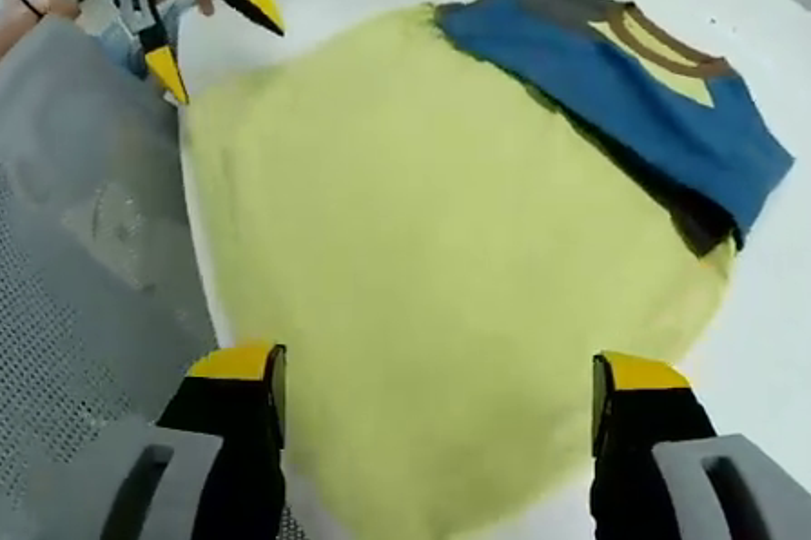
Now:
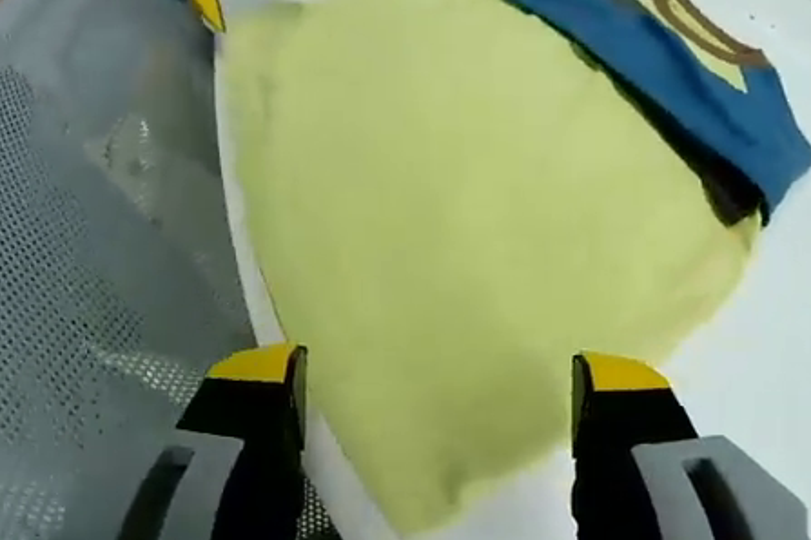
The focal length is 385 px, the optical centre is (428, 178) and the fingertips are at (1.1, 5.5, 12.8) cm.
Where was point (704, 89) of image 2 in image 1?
[667, 113]
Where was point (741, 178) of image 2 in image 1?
[711, 207]
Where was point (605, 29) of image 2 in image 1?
[560, 66]
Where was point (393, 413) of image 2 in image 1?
[381, 460]
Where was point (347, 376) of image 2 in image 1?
[333, 425]
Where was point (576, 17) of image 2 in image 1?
[529, 57]
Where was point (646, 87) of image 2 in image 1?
[606, 124]
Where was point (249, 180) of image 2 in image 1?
[222, 250]
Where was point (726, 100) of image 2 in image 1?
[691, 120]
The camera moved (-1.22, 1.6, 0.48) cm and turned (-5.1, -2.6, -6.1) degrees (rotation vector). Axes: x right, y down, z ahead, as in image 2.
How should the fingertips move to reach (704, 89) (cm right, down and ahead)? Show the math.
In image 1: (667, 113)
Lens distortion: too large to triangulate
Estimated depth ≈ 22.5 cm
Right of the camera ≈ 20.4 cm
Down from the camera ≈ -6.5 cm
Offset = (right, down, depth) − fingertips = (20.4, -6.5, 22.5) − (1.1, 5.5, 12.8) = (19.3, -12.0, 9.7) cm
Between the fingers? no
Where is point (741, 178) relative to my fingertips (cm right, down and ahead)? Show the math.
In image 1: (711, 207)
Lens distortion: too large to triangulate
Estimated depth ≈ 17.1 cm
Right of the camera ≈ 18.3 cm
Down from the camera ≈ 0.0 cm
Offset = (right, down, depth) − fingertips = (18.3, 0.0, 17.1) − (1.1, 5.5, 12.8) = (17.2, -5.5, 4.3) cm
Between the fingers? no
